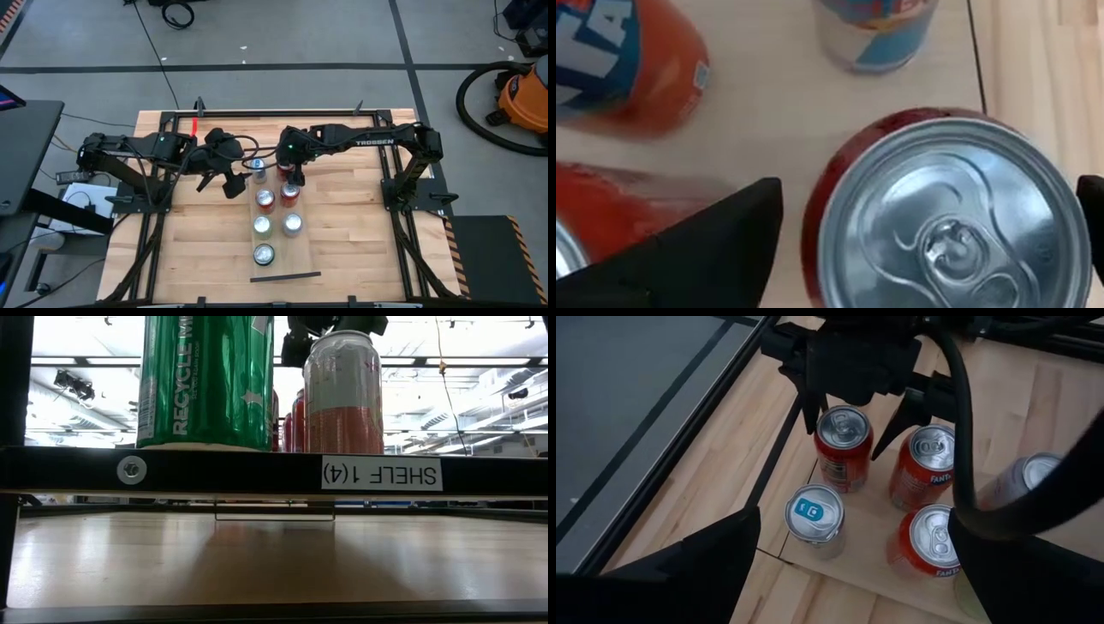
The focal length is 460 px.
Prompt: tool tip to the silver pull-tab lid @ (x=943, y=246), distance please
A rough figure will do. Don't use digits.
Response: Two centimetres

